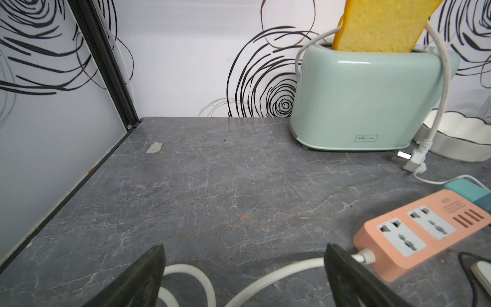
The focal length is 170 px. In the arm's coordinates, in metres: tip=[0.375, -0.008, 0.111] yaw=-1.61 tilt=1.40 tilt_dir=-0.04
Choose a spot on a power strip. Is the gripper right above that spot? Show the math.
Power strip: pixel (408, 234)
Spot straight below the gripper: (242, 303)
Error right in the image ~ 0.182 m
Error up in the image ~ 0.055 m
Image right, in the arm's axes = (cos(yaw), sin(yaw)) = (cos(-1.61), sin(-1.61)) = (-0.039, -0.999)
Image up, in the arm's axes = (-sin(yaw), cos(yaw)) = (0.999, -0.039)
Move = error right * image right + error up * image up = 0.182 * (-0.039, -0.999) + 0.055 * (0.999, -0.039) = (0.048, -0.184) m
Goal = tip + move = (0.375, -0.008) + (0.048, -0.184) = (0.423, -0.192) m
Distance to move = sqrt(0.048**2 + (-0.184)**2) = 0.190 m
Lined up (within 0.02 m)? 0.190 >= 0.02, so no
